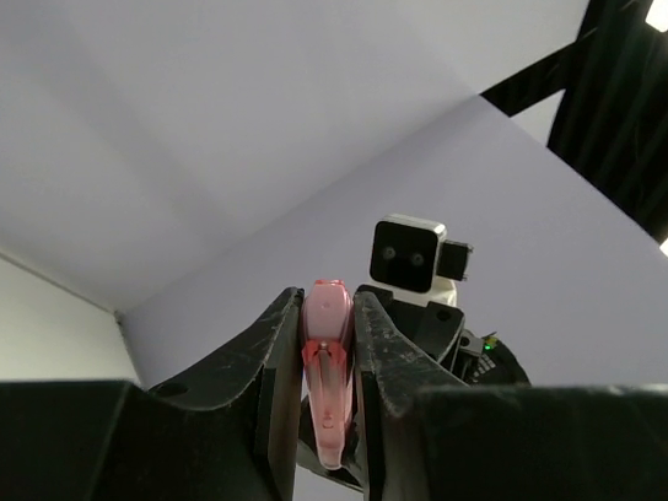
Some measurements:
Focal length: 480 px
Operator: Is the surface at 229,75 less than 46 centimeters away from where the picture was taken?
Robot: No.
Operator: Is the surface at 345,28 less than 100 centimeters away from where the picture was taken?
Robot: Yes.
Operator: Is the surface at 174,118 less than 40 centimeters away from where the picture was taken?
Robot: No.
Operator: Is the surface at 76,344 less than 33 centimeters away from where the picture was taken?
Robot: No.
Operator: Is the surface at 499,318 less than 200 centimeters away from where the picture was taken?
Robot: Yes.
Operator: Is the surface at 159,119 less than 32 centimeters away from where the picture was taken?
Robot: No.
